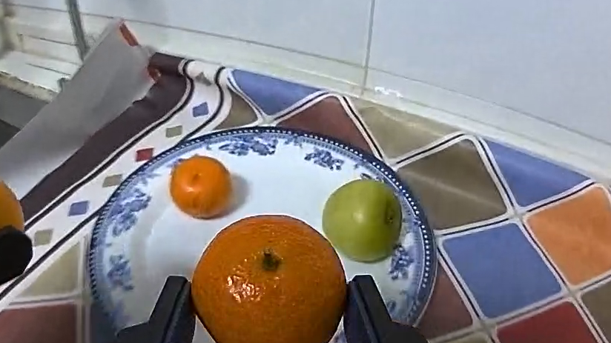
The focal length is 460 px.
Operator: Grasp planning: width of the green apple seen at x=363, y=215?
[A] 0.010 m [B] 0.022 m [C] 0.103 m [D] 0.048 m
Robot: D
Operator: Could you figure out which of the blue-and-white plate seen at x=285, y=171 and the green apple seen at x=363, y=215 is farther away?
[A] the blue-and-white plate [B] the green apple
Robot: A
